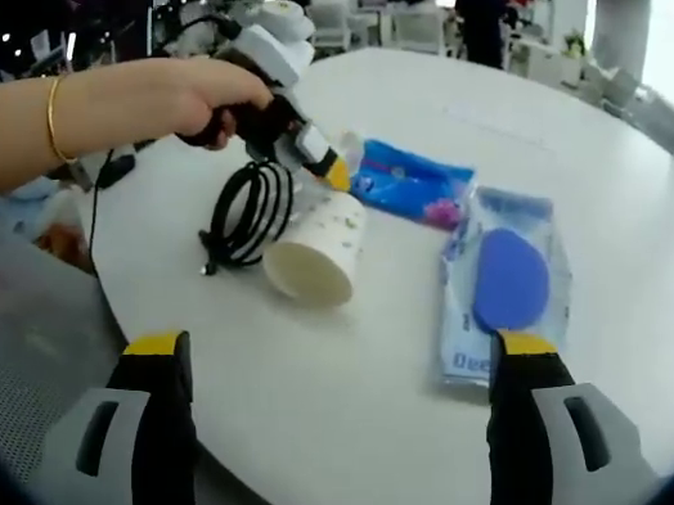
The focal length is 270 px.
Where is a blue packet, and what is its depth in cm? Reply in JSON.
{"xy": [401, 183], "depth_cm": 29.1}
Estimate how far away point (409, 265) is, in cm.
23.5
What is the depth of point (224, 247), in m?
0.25
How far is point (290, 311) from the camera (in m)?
0.21
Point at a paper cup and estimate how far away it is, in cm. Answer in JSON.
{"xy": [310, 265], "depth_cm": 18.2}
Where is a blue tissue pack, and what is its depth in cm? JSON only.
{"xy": [507, 234], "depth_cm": 23.1}
